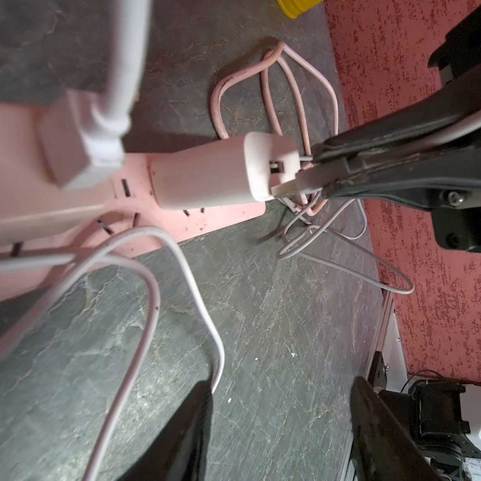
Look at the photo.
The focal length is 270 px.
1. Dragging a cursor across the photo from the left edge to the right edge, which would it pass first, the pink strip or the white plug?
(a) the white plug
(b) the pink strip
b
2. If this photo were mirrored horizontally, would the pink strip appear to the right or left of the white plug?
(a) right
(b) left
a
